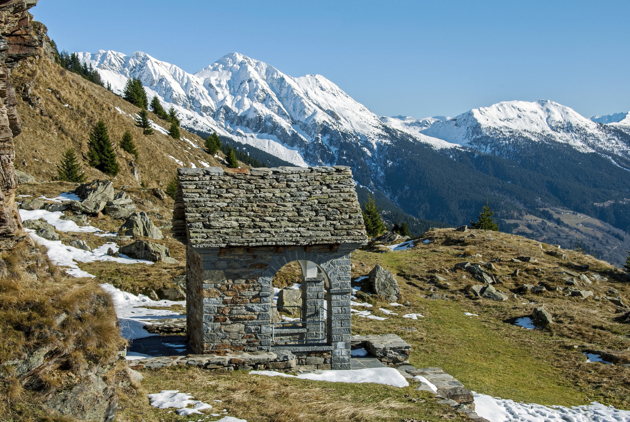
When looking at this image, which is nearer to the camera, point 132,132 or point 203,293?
point 203,293

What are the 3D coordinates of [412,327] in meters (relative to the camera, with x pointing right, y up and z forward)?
(4.75, -5.69, 23.27)

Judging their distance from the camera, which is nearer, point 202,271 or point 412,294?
point 202,271

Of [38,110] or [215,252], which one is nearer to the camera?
[215,252]

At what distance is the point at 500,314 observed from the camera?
1081 inches

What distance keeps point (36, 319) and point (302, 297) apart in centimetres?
1167

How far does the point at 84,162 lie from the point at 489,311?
48.4 metres

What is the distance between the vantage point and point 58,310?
8.53m

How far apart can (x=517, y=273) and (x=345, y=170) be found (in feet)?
80.2

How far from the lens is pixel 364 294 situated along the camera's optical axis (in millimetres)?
27812

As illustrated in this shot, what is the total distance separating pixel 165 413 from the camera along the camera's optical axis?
9.69 metres

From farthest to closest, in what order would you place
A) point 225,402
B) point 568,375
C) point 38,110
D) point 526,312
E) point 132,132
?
point 132,132
point 38,110
point 526,312
point 568,375
point 225,402

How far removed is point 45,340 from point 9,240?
3.48 m

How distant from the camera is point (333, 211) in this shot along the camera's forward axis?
15.0 metres

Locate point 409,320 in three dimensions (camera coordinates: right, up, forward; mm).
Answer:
(4908, -5668, 24750)

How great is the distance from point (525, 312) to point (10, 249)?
1014 inches

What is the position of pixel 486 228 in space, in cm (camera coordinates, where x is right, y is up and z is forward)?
(2238, -227, 6222)

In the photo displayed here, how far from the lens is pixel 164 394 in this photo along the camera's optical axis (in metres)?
10.8

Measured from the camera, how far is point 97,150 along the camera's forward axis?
187 ft

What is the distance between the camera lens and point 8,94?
12.3 metres

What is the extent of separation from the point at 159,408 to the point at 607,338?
70.0 feet

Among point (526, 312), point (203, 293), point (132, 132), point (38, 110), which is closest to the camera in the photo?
point (203, 293)

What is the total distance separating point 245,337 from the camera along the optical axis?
14250mm
